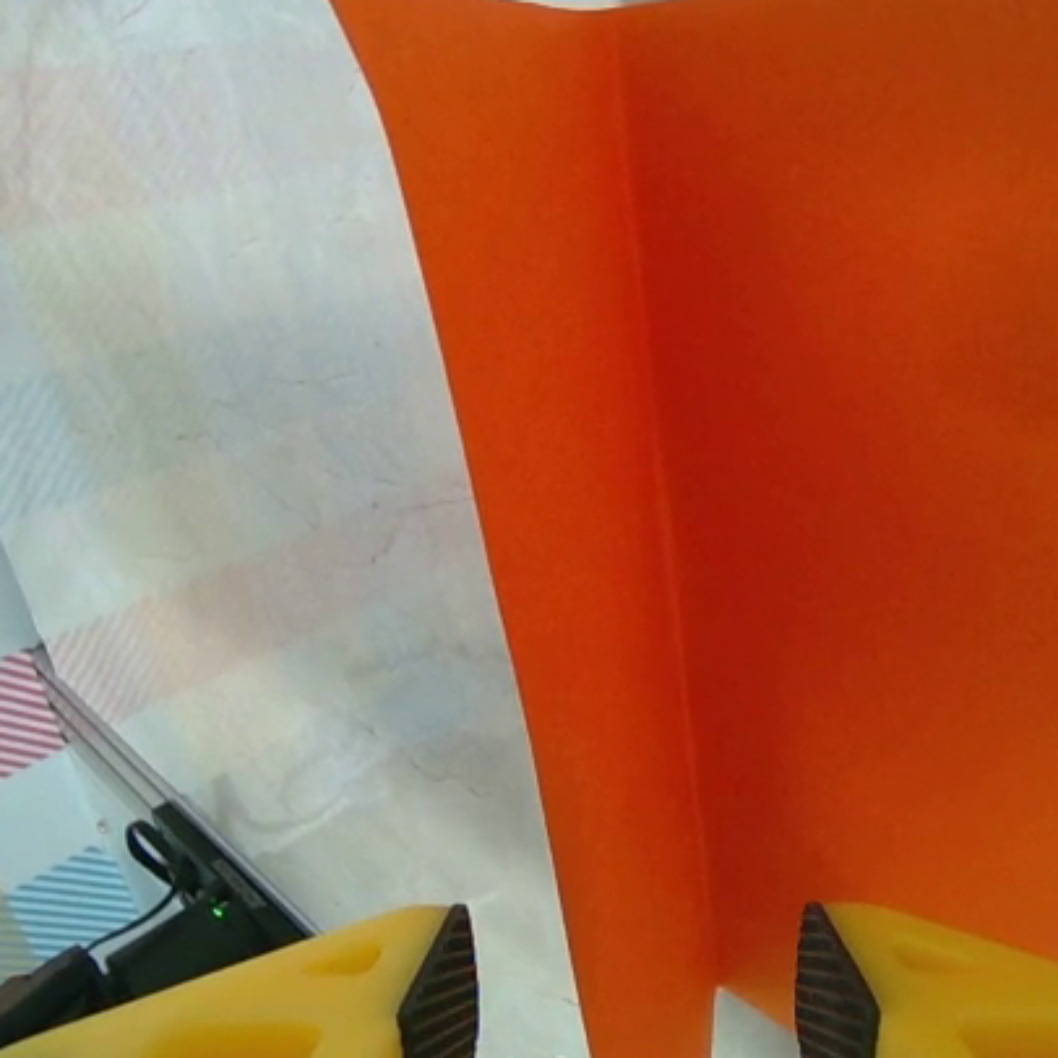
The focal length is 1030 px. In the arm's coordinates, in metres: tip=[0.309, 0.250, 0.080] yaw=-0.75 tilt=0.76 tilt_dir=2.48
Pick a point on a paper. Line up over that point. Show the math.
Paper: at (970, 462)
Going straight down, the gripper lands at: (998, 636)
Error right in the picture ≈ -0.008 m
Error up in the picture ≈ 0.023 m
Picture right, in the arm's axes = (cos(yaw), sin(yaw)) = (cos(-0.75), sin(-0.75)) = (0.732, -0.682)
Picture up, in the arm's axes = (-sin(yaw), cos(yaw)) = (0.682, 0.732)
Move = error right × picture right + error up × picture up = -0.008 × (0.732, -0.682) + 0.023 × (0.682, 0.732) = (0.010, 0.022) m
New position = tip + move = (0.309, 0.250) + (0.010, 0.022) = (0.319, 0.272) m
Length of the move = √(0.010² + 0.022²) = 0.024 m
Already lined up (within 0.02 m)? 0.024 ≥ 0.02, so no
